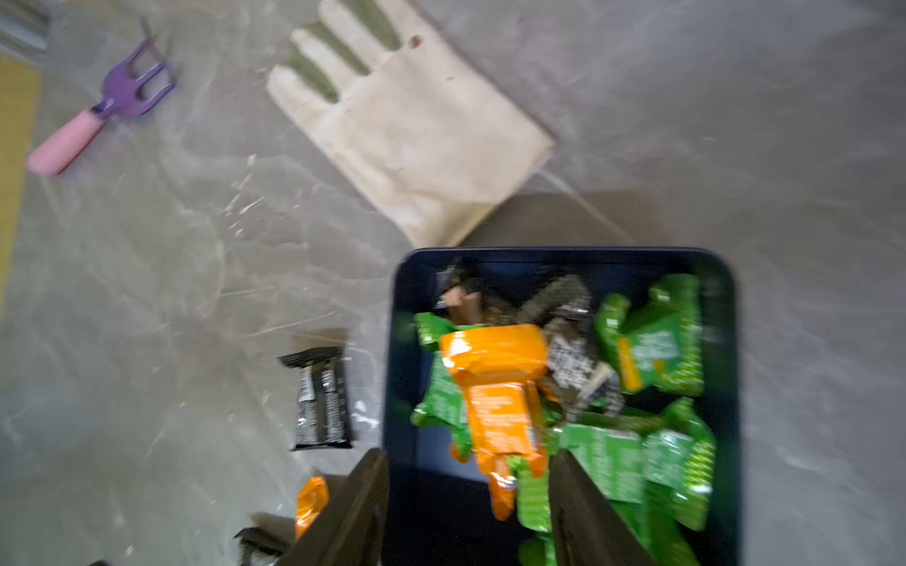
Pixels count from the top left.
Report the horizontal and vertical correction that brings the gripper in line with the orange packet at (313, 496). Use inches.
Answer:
4.6in to the left, 6.5in down
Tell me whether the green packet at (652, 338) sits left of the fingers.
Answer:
no
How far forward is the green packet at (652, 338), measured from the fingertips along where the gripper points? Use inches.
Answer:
3.3in
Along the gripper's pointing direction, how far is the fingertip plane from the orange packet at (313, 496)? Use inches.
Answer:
3.6in
